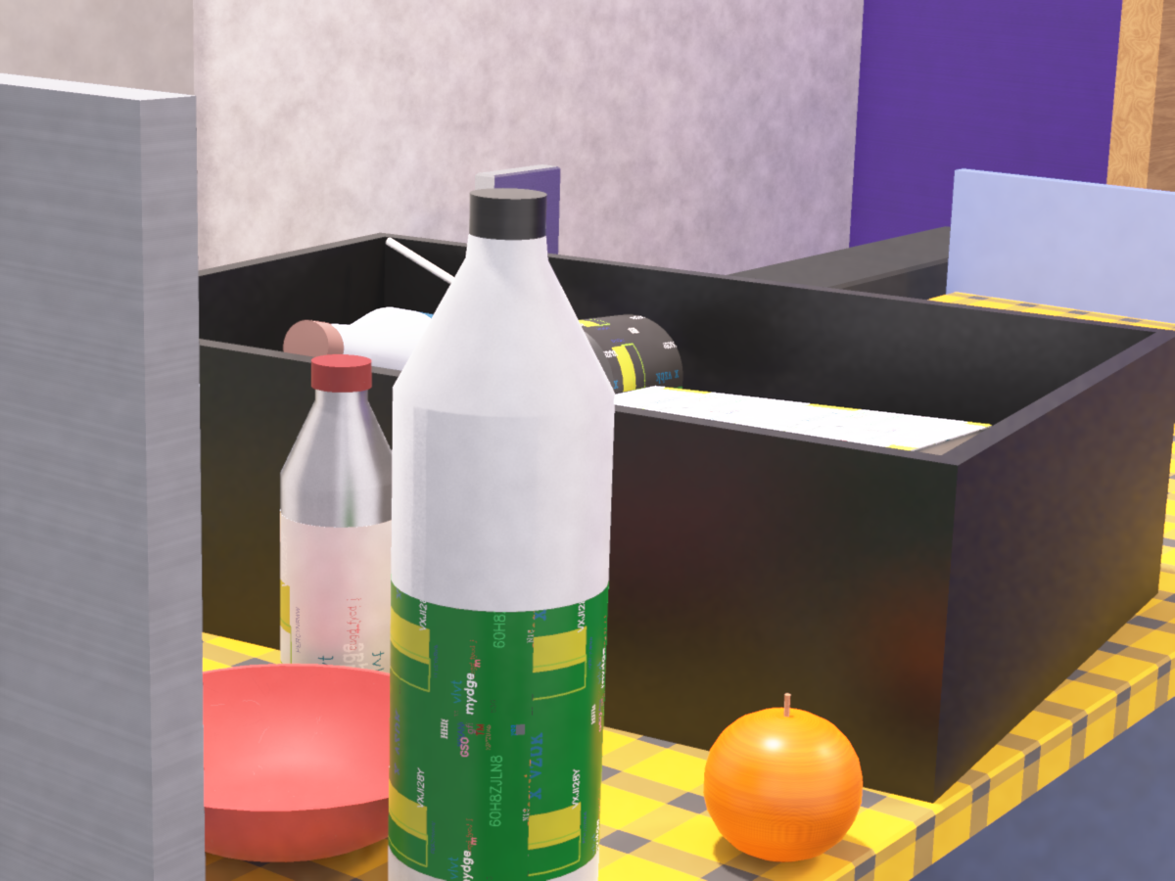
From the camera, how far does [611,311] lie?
5.148 feet

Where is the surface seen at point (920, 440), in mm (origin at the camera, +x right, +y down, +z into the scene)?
(185, 0, 1246)

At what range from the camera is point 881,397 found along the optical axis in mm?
1481

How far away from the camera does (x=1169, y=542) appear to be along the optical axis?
1.541 m

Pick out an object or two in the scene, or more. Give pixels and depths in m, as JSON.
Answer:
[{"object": "bottle", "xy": [337, 526], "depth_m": 1.109}]

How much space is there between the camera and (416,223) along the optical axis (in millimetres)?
4424

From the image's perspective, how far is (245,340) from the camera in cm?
152.2

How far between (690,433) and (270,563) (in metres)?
0.284

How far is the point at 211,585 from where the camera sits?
1.289m

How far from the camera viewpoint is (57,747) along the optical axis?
25.62 inches

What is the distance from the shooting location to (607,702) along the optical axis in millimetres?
1170

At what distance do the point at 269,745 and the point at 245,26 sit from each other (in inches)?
122.65

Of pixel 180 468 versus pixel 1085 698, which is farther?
pixel 1085 698

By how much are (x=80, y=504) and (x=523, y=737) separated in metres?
0.297

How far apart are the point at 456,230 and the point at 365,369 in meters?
3.414

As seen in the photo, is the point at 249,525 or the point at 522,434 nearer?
the point at 522,434

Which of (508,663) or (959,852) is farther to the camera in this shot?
(959,852)

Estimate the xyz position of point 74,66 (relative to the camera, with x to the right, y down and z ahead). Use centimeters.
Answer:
(-72.5, -53.0, 317.5)
